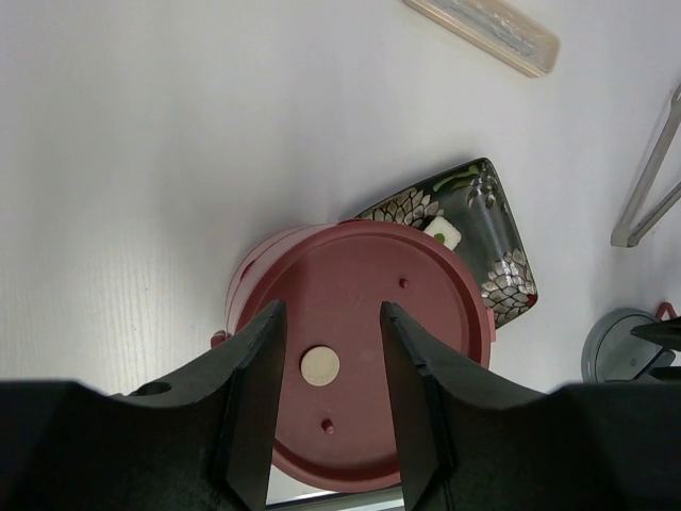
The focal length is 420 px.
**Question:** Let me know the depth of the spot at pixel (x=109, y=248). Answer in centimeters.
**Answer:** 38.7 cm

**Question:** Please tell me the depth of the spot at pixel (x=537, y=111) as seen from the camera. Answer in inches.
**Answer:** 20.1 in

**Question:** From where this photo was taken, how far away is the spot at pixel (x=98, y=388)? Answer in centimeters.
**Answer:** 39.2 cm

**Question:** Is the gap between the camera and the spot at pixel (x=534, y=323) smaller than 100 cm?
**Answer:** Yes

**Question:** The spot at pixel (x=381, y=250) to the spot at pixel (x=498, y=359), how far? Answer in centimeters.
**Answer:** 36.6 cm

